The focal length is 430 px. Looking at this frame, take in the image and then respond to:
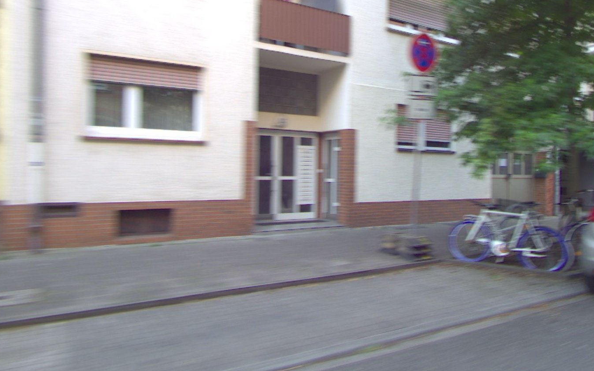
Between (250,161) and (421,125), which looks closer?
(250,161)

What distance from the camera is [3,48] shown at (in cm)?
647

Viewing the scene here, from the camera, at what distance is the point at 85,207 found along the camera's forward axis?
7138 mm

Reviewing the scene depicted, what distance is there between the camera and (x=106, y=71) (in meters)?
7.20

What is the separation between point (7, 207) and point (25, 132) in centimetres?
111

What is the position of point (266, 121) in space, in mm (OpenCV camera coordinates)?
(-697, -1421, 9905)

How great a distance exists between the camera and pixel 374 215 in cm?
1003

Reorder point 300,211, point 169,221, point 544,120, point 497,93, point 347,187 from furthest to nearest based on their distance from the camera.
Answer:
point 300,211, point 347,187, point 169,221, point 497,93, point 544,120

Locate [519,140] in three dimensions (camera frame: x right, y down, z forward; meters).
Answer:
(2.85, -0.56, 5.45)

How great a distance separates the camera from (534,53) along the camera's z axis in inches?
254

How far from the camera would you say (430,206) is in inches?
433

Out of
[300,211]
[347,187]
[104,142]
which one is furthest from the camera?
[300,211]

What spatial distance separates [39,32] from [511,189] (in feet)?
41.4

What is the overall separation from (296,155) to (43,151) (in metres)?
5.41

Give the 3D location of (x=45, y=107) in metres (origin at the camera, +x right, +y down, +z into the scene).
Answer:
(-3.90, -1.17, 6.74)

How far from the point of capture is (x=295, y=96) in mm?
10310

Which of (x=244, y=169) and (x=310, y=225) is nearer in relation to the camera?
(x=244, y=169)

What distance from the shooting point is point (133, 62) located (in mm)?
7440

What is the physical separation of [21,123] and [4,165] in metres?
0.64

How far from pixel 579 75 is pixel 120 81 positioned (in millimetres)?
7014

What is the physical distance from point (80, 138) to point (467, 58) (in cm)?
693

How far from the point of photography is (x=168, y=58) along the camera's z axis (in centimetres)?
760

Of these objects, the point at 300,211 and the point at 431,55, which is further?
the point at 300,211
